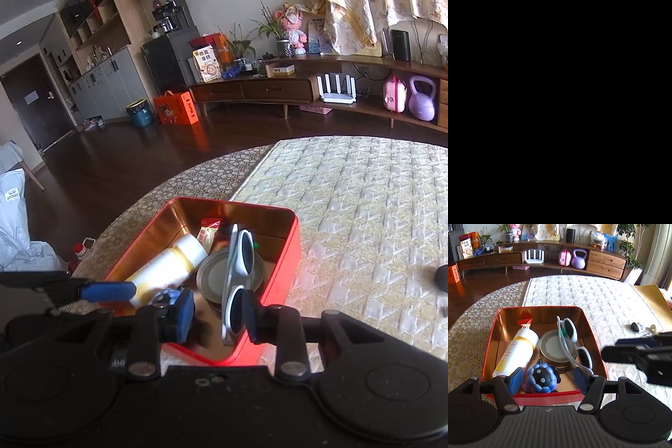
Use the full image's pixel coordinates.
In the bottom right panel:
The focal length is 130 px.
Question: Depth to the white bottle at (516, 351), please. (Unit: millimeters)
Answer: 197 mm

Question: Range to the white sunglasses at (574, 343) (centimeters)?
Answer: 22.2 cm

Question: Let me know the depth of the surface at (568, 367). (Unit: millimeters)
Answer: 235 mm

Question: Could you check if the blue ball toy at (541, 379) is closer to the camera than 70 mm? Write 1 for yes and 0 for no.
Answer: 0

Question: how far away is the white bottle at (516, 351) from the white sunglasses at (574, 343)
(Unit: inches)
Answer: 3.9 in

